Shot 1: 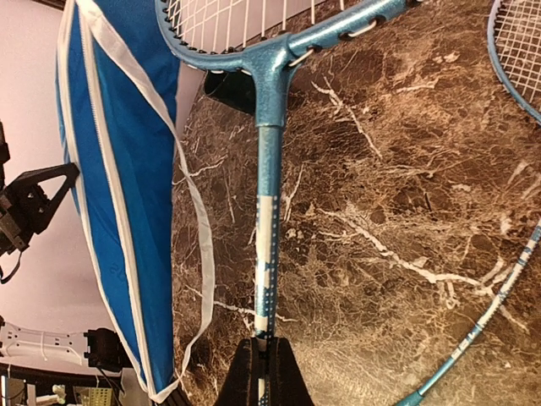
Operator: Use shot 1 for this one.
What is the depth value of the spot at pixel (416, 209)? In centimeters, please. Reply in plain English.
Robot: Looks like 21.9 cm.
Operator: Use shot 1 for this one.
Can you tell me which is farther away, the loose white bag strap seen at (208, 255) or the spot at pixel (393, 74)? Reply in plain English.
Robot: Looks like the loose white bag strap seen at (208, 255).
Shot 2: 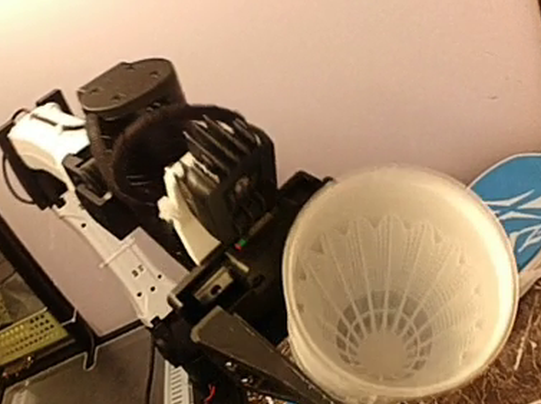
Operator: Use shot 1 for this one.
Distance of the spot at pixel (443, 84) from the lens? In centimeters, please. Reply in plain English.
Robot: Approximately 21.7 cm.
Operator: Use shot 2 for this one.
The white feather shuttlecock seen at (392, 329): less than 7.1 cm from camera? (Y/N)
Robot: N
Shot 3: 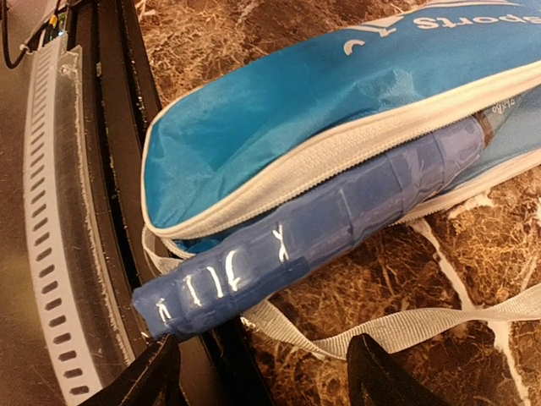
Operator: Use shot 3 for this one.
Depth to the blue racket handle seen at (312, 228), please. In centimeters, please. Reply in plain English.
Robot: About 9.2 cm from the camera.
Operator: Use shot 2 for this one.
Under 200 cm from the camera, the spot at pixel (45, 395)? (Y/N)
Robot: Y
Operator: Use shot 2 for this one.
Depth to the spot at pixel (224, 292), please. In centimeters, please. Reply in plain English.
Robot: 24.0 cm, roughly.
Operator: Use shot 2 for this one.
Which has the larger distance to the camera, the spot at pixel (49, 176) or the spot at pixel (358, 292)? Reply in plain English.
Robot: That's the spot at pixel (49, 176).
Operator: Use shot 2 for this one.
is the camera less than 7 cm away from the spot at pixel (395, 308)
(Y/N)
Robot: N
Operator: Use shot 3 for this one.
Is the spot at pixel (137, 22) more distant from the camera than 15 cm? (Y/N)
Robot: Y
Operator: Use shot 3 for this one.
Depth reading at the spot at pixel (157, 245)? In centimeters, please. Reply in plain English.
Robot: That's 12.0 cm.
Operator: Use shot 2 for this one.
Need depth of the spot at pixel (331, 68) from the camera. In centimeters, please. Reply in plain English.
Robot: Approximately 74.1 cm.
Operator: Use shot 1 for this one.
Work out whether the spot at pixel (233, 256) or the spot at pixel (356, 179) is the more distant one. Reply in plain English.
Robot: It would be the spot at pixel (233, 256).
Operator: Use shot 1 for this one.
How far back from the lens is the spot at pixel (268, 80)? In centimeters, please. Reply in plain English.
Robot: It's 7.7 cm away.
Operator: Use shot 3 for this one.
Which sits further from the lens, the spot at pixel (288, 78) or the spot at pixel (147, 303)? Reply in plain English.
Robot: Looks like the spot at pixel (288, 78).
